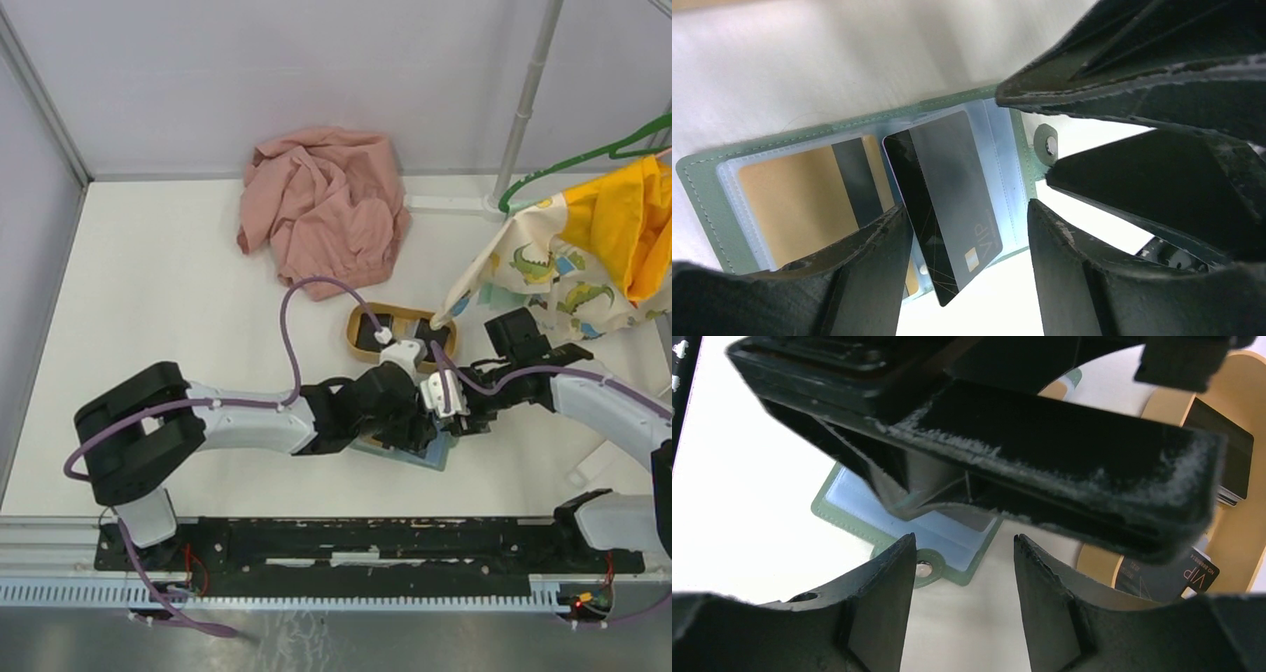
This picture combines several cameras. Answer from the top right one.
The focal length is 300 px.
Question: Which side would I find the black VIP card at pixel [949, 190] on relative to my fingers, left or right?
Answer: left

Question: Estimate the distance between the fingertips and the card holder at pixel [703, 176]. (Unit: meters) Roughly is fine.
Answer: approximately 0.12 m

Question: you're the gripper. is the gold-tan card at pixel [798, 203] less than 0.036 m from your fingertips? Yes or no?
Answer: no

